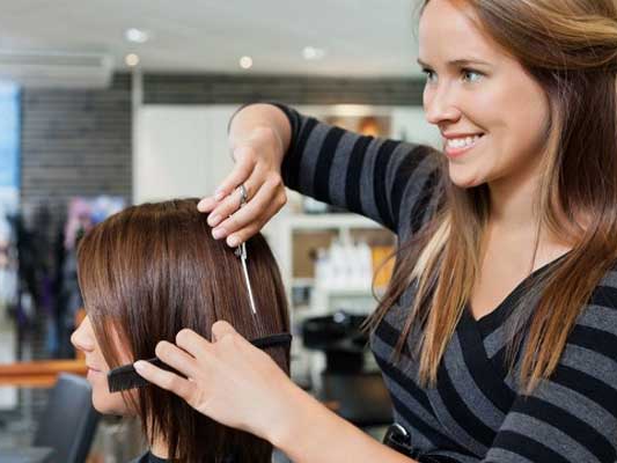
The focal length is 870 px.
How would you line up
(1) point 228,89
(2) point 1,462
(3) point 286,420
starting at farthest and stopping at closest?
(1) point 228,89
(2) point 1,462
(3) point 286,420

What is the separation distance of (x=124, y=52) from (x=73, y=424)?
4021 mm

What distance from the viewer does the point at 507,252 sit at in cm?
112

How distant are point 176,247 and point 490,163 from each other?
17.2 inches

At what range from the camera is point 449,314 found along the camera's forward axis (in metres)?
1.10

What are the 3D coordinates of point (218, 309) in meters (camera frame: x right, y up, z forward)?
(-0.12, -0.10, 1.15)

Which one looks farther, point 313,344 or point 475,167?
point 313,344

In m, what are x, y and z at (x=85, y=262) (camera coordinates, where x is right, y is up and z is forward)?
(-0.31, -0.04, 1.20)

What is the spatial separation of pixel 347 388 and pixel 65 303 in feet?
10.3

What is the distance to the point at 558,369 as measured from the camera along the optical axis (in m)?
0.90

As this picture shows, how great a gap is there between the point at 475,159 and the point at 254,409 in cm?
40

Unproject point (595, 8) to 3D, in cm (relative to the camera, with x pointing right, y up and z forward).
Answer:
(33, 25, 100)

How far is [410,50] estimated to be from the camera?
6.11 meters

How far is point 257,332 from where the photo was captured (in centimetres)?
117

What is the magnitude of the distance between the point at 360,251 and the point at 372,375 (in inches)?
88.1

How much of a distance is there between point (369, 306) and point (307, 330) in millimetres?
1641

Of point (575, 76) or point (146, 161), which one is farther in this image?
point (146, 161)

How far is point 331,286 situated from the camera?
5.75 metres

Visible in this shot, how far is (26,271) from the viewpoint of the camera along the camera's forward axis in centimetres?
613

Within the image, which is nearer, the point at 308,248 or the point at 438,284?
the point at 438,284

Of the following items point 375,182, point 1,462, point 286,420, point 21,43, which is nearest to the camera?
point 286,420

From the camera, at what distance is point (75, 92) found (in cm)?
657

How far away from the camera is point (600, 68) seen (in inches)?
39.9
